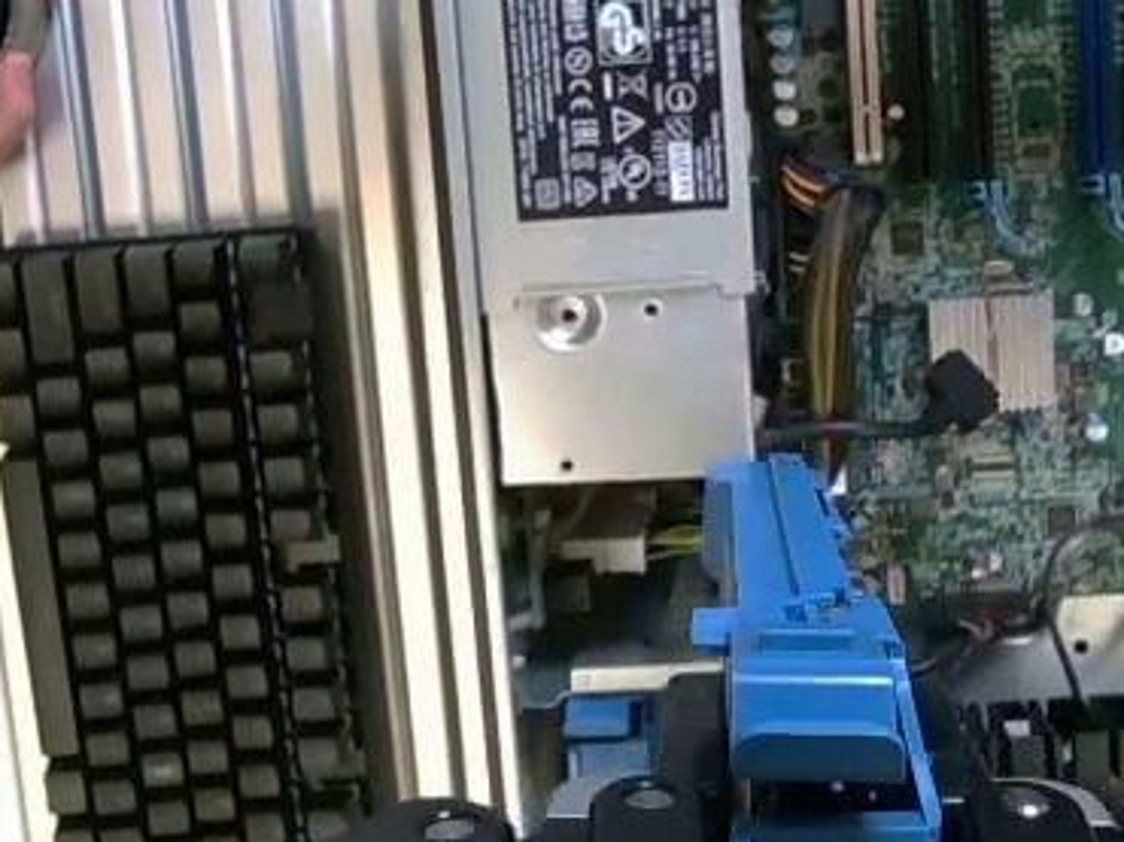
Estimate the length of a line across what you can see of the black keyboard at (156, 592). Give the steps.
Physical size ≈ 12.1 cm
Edge pixels: (21, 611), (340, 568)
Apparent size = √((340 − 21)² + (611 − 568)²) = 322 px
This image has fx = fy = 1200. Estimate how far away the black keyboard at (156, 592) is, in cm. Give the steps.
Depth = focal length × physical size ÷ apparent size = 1200 × 12.1 ÷ 322 = 45.1 cm
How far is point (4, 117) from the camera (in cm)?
43.0
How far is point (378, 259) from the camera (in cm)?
45.5
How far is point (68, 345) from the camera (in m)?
0.430
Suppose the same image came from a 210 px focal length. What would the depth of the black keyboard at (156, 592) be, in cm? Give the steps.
Depth = focal length × physical size ÷ apparent size = 210 × 12.1 ÷ 322 = 7.9 cm
